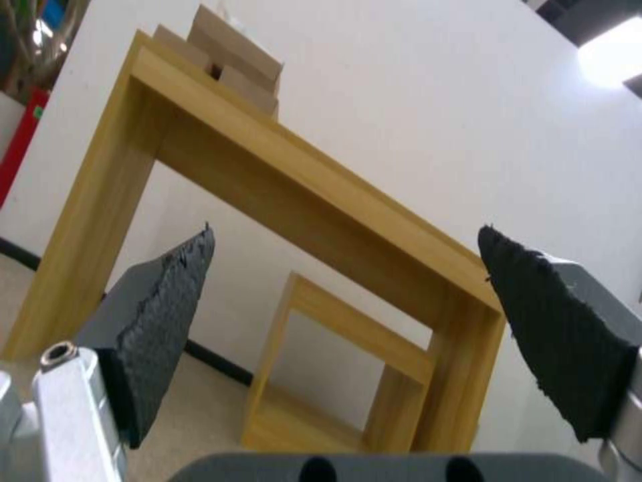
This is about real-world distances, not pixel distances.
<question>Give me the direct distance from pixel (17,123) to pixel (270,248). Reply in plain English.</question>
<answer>Straight line: 4 feet.</answer>
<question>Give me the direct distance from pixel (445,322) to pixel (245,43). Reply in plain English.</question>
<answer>Straight line: 4 feet.</answer>
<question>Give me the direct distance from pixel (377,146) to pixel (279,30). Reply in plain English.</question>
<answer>Straight line: 2 feet.</answer>
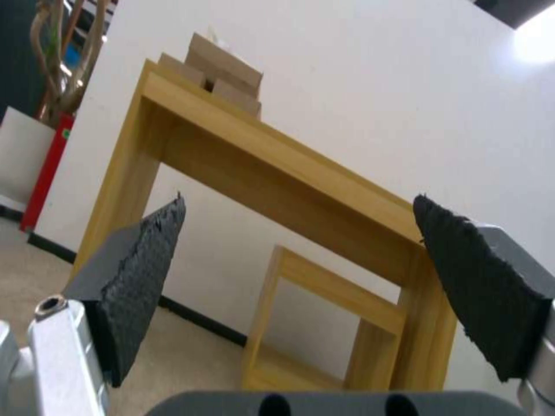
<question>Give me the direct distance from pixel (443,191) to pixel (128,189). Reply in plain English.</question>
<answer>Straight line: 6 feet.</answer>
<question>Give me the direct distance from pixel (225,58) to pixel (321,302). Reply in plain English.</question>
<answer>Straight line: 4 feet.</answer>
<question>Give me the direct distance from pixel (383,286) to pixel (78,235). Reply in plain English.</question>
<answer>Straight line: 6 feet.</answer>
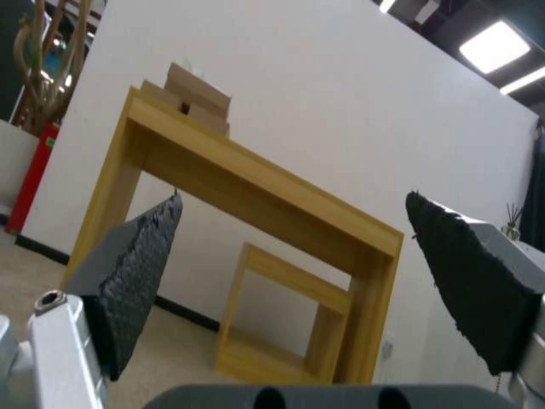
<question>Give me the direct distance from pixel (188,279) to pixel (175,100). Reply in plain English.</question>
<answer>Straight line: 3 feet.</answer>
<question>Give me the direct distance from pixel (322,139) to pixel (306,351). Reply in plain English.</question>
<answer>Straight line: 4 feet.</answer>
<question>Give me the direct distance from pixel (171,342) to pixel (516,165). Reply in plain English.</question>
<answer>Straight line: 9 feet.</answer>
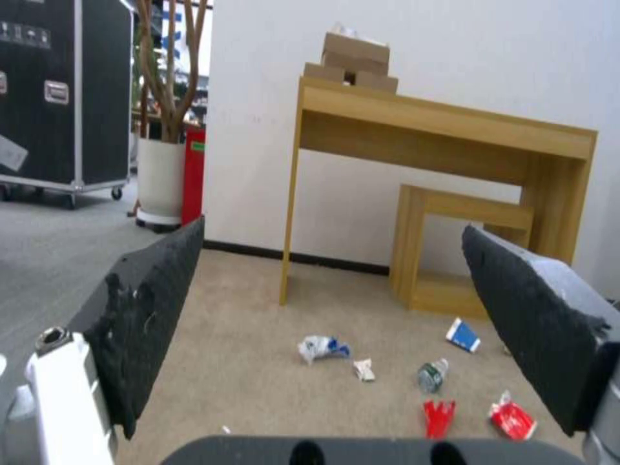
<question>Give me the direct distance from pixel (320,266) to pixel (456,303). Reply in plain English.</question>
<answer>Straight line: 3 feet.</answer>
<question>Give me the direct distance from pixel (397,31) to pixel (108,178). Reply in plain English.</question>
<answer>Straight line: 8 feet.</answer>
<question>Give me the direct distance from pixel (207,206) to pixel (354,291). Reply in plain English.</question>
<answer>Straight line: 3 feet.</answer>
